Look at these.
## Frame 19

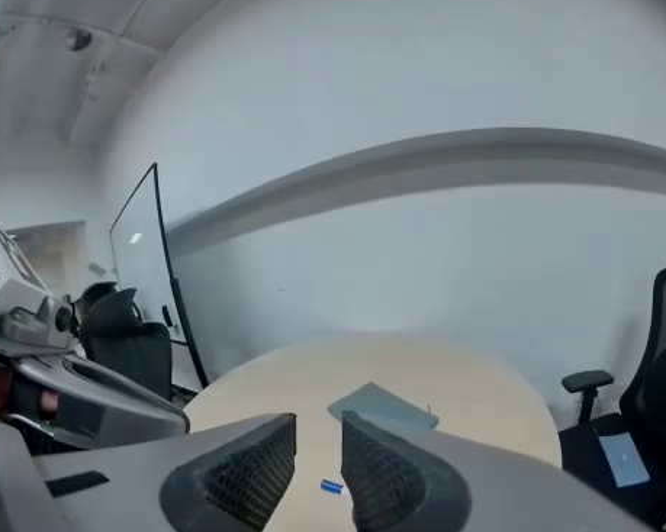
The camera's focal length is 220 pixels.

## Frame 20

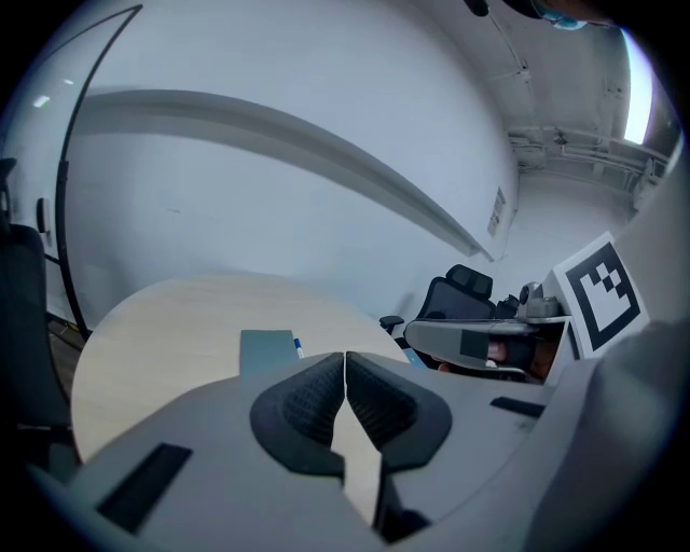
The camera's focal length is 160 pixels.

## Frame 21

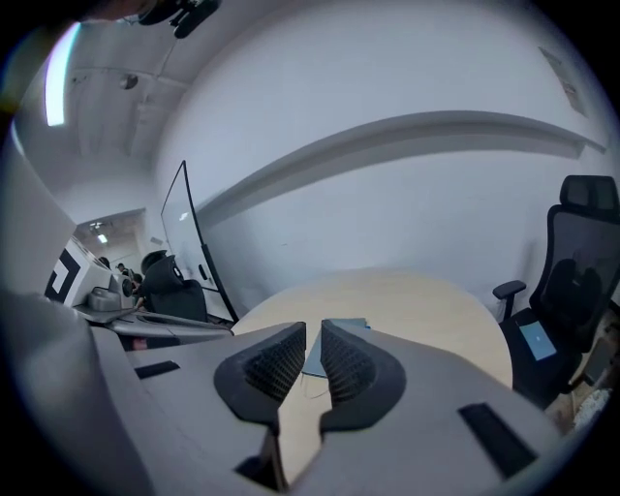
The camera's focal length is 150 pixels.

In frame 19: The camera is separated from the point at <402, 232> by 91.5 cm.
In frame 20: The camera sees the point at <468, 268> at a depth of 104.3 cm.
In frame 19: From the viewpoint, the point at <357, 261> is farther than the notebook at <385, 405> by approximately 53.9 cm.
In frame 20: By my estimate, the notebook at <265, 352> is 38.6 cm from the camera.
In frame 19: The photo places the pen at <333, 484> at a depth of 26.1 cm.
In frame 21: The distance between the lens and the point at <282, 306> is 71.2 cm.
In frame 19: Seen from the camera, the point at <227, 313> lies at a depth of 137.1 cm.
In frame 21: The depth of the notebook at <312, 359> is 35.5 cm.
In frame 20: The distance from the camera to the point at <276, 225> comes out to 78.4 cm.
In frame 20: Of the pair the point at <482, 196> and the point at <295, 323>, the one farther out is the point at <482, 196>.
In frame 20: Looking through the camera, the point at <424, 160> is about 83.1 cm away.
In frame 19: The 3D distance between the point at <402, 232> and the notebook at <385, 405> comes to 67.6 cm.
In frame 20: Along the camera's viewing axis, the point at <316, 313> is 66.6 cm out.
